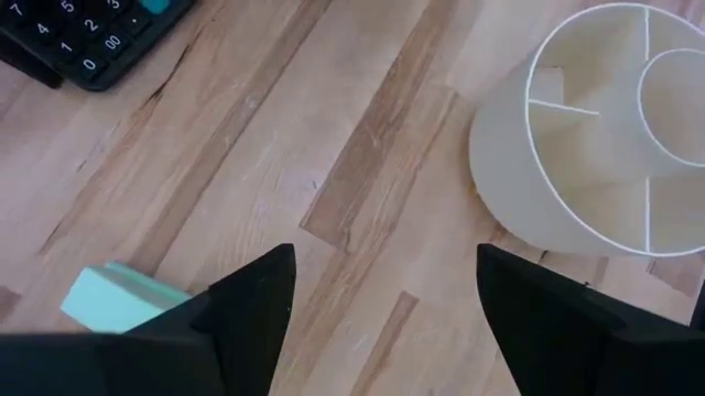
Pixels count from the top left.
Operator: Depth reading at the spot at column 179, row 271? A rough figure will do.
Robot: roughly 0.24 m
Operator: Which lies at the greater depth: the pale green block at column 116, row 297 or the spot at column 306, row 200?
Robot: the spot at column 306, row 200
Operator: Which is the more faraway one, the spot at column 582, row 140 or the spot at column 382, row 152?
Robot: the spot at column 382, row 152
